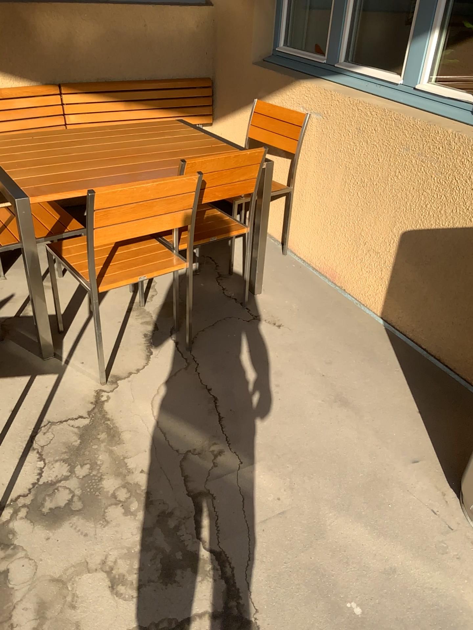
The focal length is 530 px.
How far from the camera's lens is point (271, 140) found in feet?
10.4

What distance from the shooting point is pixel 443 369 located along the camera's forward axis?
96.3 inches

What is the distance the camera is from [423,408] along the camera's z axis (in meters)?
2.19

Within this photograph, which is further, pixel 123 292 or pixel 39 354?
pixel 123 292

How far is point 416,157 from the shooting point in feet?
7.64

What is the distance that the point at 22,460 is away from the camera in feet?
6.05

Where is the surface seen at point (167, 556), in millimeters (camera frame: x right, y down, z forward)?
(-209, 726, 1569)

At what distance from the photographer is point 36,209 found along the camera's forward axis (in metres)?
2.49

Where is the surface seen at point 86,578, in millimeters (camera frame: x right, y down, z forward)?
(-431, 756, 1498)

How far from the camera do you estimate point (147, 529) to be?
1643 millimetres

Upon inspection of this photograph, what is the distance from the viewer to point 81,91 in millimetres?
3395

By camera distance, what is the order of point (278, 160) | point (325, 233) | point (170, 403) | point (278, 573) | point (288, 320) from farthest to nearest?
1. point (278, 160)
2. point (325, 233)
3. point (288, 320)
4. point (170, 403)
5. point (278, 573)

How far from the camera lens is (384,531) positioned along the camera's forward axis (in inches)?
66.7

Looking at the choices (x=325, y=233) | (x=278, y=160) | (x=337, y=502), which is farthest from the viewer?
(x=278, y=160)

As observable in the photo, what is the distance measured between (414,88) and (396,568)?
6.69 ft

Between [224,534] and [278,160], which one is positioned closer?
[224,534]

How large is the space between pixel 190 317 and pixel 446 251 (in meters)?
1.25

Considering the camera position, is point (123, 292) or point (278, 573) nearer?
point (278, 573)

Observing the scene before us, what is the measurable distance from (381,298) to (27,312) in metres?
1.80

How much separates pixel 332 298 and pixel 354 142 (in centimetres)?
83

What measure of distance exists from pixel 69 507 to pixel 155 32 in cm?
311

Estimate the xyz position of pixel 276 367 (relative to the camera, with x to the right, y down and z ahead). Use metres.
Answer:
(0.18, 0.24, 2.40)

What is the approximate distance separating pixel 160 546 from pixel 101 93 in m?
2.94
